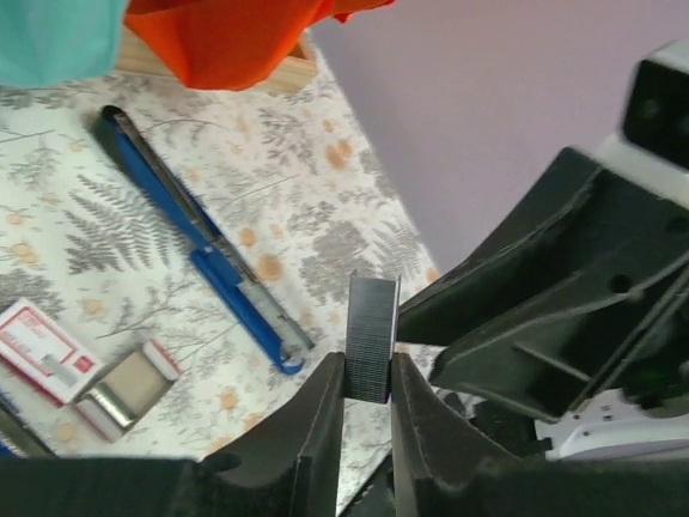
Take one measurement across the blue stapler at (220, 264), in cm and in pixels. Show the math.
True size ≈ 27.4 cm
Endpoints: (107, 126), (302, 364)
Apparent size = √((302 − 107)² + (364 − 126)²) = 308 px
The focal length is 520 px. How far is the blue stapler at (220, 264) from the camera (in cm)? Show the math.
Distance = focal length × true size ÷ apparent size = 520 × 27.4 ÷ 308 = 46.3 cm
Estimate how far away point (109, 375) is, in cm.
36.7
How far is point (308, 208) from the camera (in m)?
0.628
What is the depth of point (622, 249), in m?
0.197
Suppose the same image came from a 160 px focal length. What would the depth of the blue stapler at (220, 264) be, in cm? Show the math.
Distance = focal length × true size ÷ apparent size = 160 × 27.4 ÷ 308 = 14.2 cm
